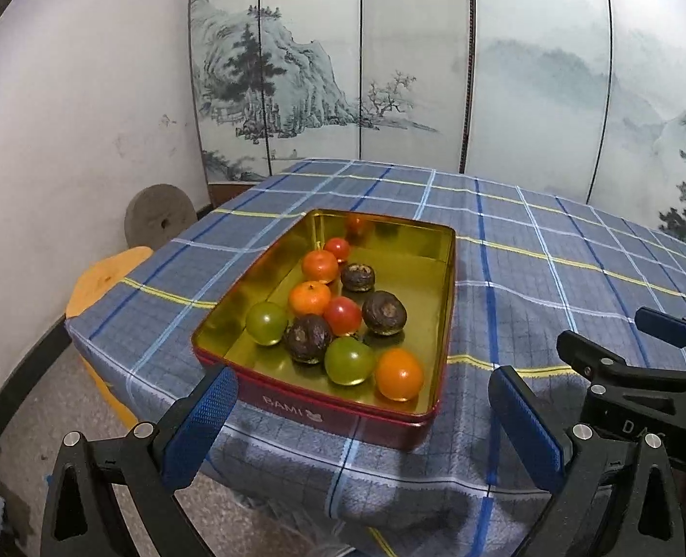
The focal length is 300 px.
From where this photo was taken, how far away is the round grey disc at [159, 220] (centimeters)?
139.6 cm.
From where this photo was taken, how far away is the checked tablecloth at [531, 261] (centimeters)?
35.3 cm.
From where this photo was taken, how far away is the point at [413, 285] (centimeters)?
32.1 cm.
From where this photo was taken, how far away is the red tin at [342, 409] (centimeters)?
16.2 cm.
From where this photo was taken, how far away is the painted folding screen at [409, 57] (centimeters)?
86.5 cm.
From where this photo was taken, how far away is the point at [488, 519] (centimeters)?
12.4 cm.
